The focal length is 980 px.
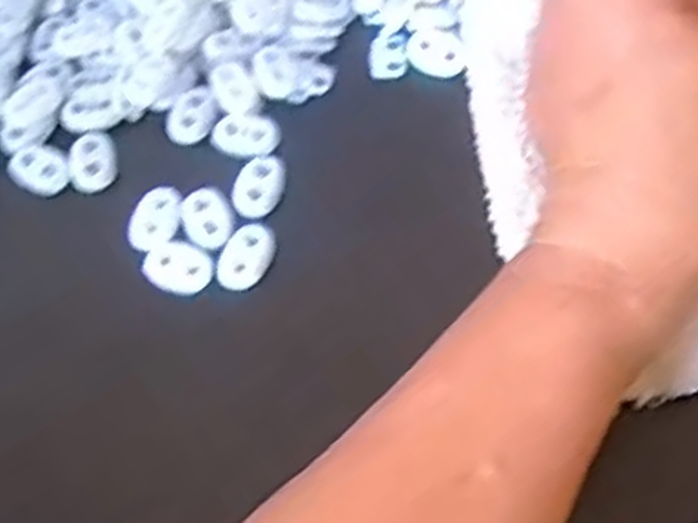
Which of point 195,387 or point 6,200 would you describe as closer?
point 195,387

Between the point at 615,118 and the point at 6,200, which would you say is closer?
the point at 615,118

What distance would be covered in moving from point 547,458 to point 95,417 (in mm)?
150

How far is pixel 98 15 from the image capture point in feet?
1.221

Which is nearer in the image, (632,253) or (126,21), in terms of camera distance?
(632,253)

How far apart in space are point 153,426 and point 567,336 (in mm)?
139

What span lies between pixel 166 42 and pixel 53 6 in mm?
53

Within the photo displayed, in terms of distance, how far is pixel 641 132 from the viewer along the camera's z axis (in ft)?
0.795

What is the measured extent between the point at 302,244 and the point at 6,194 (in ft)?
0.354

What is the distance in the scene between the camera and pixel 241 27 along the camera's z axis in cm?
36.2

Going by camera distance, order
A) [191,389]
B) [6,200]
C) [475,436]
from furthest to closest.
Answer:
[6,200], [191,389], [475,436]

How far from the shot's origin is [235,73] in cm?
35.7

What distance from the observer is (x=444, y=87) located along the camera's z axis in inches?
13.83

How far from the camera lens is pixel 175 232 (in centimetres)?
32.9

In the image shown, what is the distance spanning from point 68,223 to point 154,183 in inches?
1.26

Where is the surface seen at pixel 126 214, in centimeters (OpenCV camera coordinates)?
(-7.6, -1.6, 33.4)

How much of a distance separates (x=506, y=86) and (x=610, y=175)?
0.094 meters

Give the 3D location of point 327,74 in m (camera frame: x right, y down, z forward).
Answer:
(-0.008, -0.068, 0.357)

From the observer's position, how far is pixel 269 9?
1.190ft

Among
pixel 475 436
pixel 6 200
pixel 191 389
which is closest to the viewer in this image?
pixel 475 436

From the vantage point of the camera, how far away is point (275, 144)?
34.4 cm

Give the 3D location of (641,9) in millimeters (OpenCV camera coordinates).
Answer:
(73, -63, 245)

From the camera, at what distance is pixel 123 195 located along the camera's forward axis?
1.114 ft
